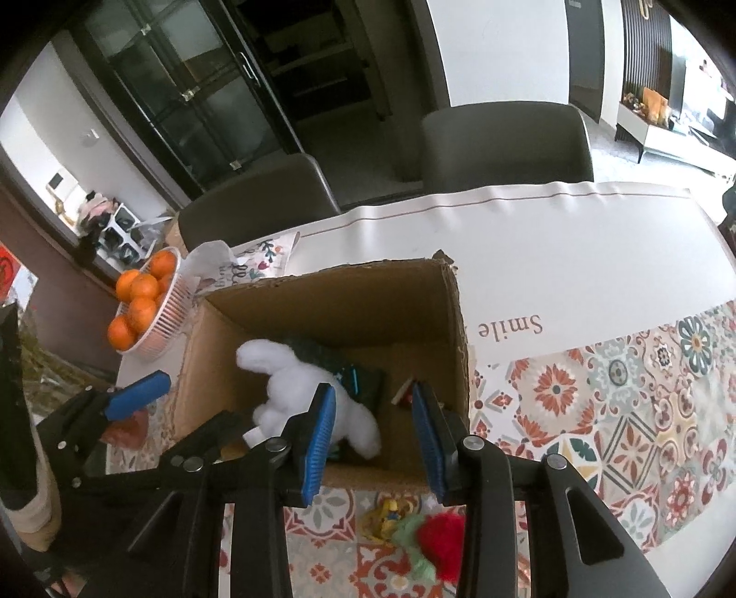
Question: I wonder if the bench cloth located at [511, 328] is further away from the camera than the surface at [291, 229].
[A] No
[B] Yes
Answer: A

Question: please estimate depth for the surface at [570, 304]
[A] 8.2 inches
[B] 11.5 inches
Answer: B

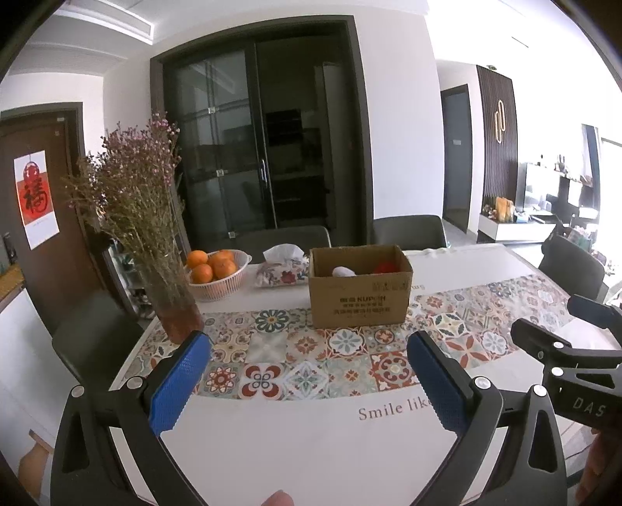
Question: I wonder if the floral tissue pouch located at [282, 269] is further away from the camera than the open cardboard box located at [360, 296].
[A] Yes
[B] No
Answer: A

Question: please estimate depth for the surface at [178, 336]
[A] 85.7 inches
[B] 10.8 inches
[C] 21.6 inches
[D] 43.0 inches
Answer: C

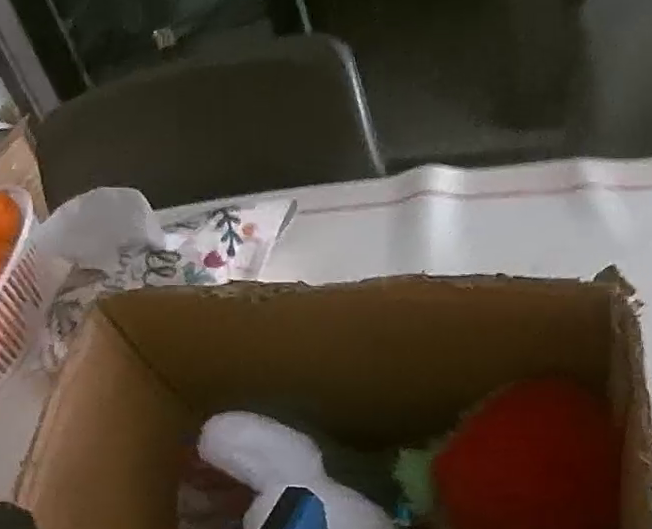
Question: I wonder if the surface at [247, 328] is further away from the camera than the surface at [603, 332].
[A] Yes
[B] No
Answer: A

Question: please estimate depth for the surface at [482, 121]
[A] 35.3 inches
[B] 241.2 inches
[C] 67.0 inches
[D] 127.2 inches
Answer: C

